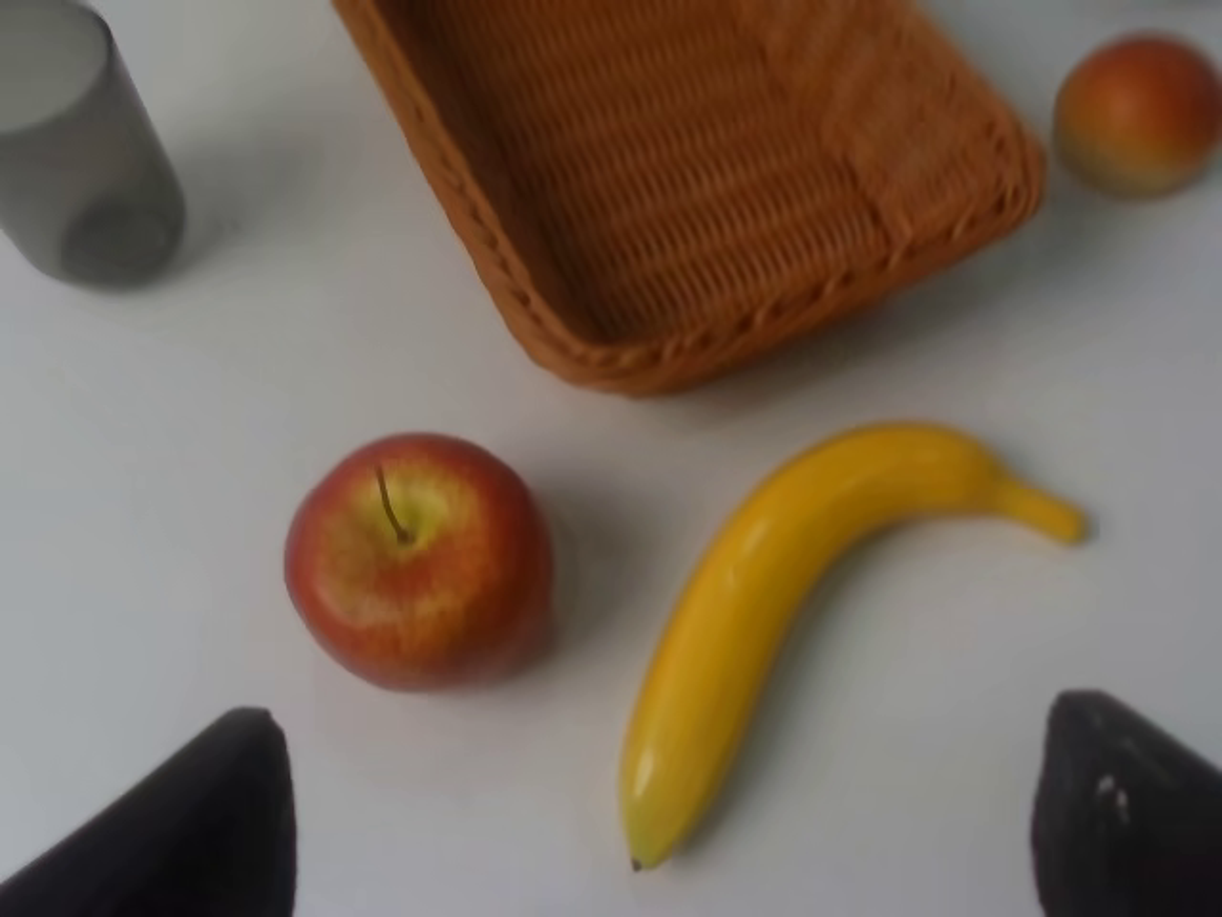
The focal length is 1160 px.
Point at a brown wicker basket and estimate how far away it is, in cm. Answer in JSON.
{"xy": [965, 142], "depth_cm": 45.3}
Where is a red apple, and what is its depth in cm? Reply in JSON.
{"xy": [421, 558], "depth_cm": 35.5}
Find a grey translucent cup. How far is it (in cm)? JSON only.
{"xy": [77, 142], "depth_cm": 40.6}
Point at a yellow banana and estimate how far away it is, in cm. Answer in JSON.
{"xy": [787, 595], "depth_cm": 38.7}
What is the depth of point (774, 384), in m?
0.47
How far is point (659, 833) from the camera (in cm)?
35.3
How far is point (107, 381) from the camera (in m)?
0.47
